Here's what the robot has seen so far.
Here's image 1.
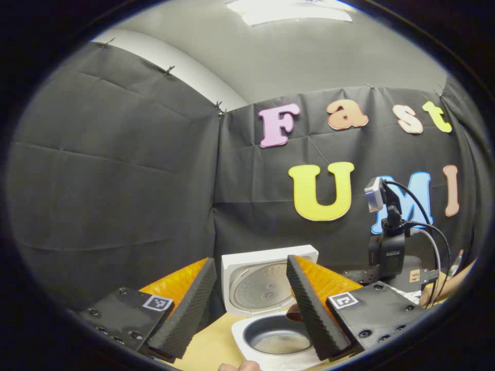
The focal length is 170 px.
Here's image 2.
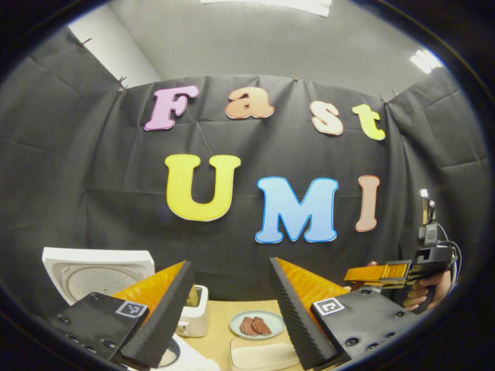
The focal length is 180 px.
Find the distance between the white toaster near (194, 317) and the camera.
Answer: 14.6 in
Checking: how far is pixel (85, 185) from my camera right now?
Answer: 26.3 in
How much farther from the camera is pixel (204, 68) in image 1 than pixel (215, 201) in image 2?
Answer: 35.2 in
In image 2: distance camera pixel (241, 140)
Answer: 31.4 in
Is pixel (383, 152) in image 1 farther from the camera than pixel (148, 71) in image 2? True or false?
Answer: False
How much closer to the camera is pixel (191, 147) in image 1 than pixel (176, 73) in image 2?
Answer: 37.0 in
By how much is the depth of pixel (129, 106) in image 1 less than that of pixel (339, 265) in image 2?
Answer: 4.4 in
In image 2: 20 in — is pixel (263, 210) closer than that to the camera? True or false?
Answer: False
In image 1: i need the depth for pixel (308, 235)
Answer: 30.5 in
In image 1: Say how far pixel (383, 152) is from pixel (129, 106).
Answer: 51.9 in
